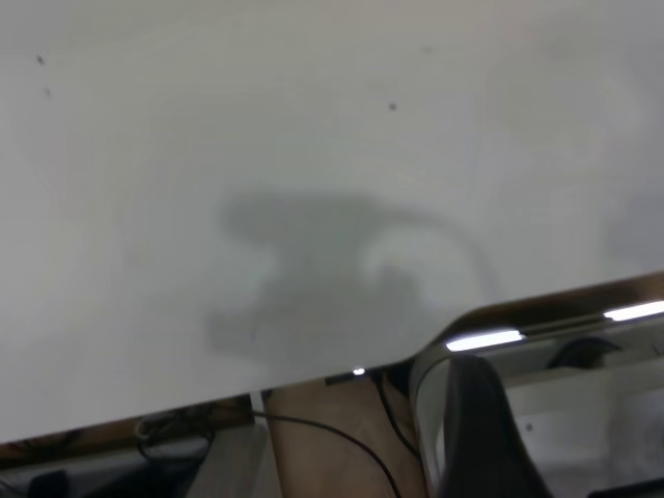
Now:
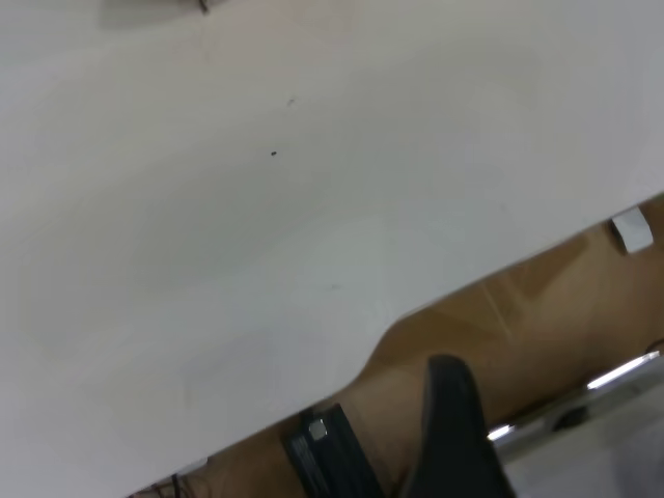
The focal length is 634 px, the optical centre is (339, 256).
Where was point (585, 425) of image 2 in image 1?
[593, 372]
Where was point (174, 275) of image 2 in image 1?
[261, 214]
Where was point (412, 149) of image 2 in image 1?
[535, 137]
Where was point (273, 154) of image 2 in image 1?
[387, 107]
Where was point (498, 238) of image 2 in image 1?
[593, 253]
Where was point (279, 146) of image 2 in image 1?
[396, 100]
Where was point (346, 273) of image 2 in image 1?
[429, 253]
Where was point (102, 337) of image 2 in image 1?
[182, 259]
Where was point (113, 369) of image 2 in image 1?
[188, 292]
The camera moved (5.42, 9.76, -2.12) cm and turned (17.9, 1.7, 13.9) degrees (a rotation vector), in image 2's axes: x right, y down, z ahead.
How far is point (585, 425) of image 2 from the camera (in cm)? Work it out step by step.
Match in image 1: (593, 372)
Lens distortion: small
Without the rotation = (593, 372) rotated by (-17.9, -1.7, -13.9) degrees = (642, 520)
Disparity in y = 520 − 425 = 95 px
Pixels from centre = 520 − 256 = 264 px
Depth = (focal length × move down − pixels from centre × move ahead) / disparity = (634 × 9.76 − 264 × (-2.12)) / 95 = (6187.84 − (-559.68)) / 95 = 6747.52 / 95 = 71.0 cm
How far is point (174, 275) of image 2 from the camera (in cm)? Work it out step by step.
Match in image 1: (261, 214)
Lens distortion: small
Without the rotation = (261, 214) rotated by (-17.9, -1.7, -13.9) degrees = (255, 437)
Disparity in y = 437 − 275 = 162 px
Pixels from centre = 437 − 256 = 181 px
Depth = (focal length × move down − pixels from centre × move ahead) / disparity = (634 × 9.76 − 181 × (-2.12)) / 162 = (6187.84 − (-383.72)) / 162 = 6571.56 / 162 = 40.6 cm
